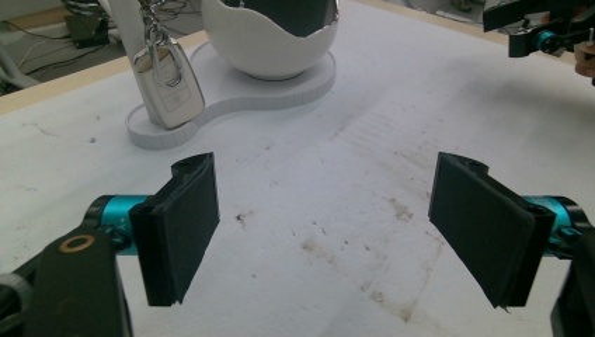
Farther one, the point at (442, 288) or the point at (483, 80)?
The point at (483, 80).

Would you say the point at (146, 228) sits under 9 centimetres away from the camera? Answer yes or no.
Yes.

Is the point at (505, 156) more distant from the camera than 50 centimetres? Answer yes or no.
No.

depth from camera for the point at (315, 176)
Roughly is fine. Say it as you would aloud.
Twenty-five centimetres.

Between the point at (315, 176) and the point at (521, 86), what's the distance? Roughly is fine. Say it as you would aloud.
Thirty-one centimetres.

What's the distance to the point at (521, 86) from the camera position? Roughly is fine. Say it as you would aloud.
Thirty-eight centimetres.

